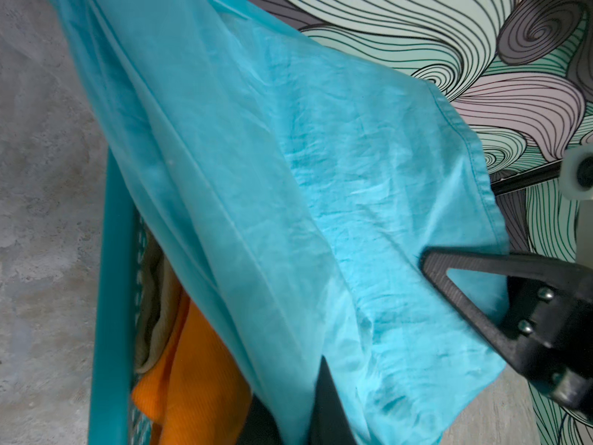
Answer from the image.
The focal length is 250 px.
What's the camera's distance to point (80, 409)? Tell me briefly.
The distance from the camera to point (80, 409) is 17.0 cm.
Please give distance of point (441, 358) from point (472, 88). Tell me briefly.
Straight-line distance, point (441, 358) to point (472, 88): 49.2 cm.
Compare the depth of point (472, 88) and point (441, 358); which is closer to the camera? Tell me briefly.
Comparing point (472, 88) with point (441, 358), the nearer to the camera is point (441, 358).
What's the depth to point (125, 270)? Tell me briefly.
Along the camera's viewing axis, point (125, 270) is 11.9 cm out.
How much farther away does point (16, 115) sit than point (6, 345)? Tell me briefly.
The depth gap between point (6, 345) and the farther point (16, 115) is 3.2 cm.
the camera and point (61, 83) more than 11 cm apart?
yes
